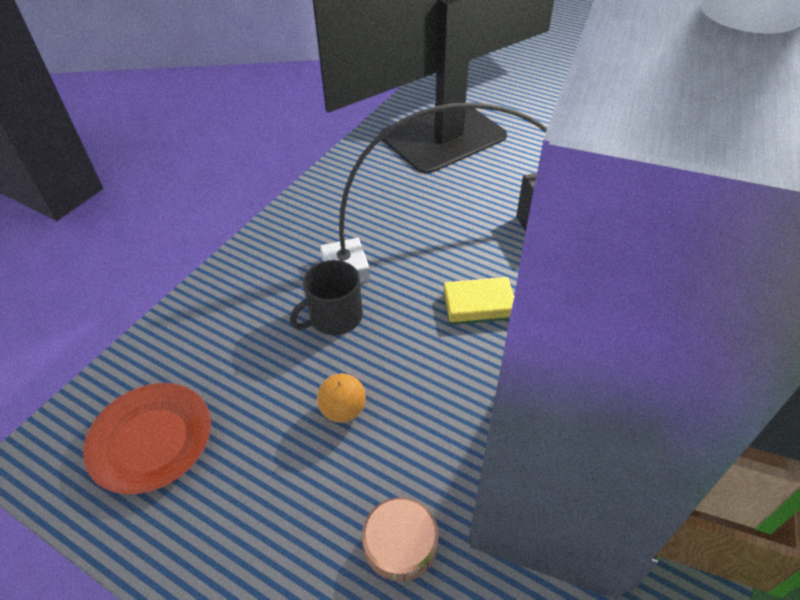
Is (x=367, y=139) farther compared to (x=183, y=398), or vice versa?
(x=367, y=139)

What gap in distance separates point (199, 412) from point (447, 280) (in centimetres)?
42.2

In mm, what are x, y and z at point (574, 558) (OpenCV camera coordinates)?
(178, 264, 628)

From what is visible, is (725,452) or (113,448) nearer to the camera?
(725,452)

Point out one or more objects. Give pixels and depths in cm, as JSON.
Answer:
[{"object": "can", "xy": [400, 539], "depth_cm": 67.8}, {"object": "mug", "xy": [331, 286], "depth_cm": 94.8}]

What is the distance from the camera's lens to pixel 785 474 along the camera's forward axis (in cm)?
44.0

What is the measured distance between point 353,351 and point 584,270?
58.0 centimetres

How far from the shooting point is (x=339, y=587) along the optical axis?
679mm

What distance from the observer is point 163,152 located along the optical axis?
245.2 centimetres

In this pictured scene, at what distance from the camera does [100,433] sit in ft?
2.61

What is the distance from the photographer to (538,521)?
0.60 meters

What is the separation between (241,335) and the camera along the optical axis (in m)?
0.92

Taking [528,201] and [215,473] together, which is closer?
[215,473]

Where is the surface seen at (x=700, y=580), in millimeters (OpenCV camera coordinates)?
(332, 310, 679)

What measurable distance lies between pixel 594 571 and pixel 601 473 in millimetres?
202

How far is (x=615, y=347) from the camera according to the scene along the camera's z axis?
15.10 inches

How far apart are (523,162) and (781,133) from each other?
0.91 metres

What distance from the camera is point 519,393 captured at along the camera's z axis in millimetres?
455
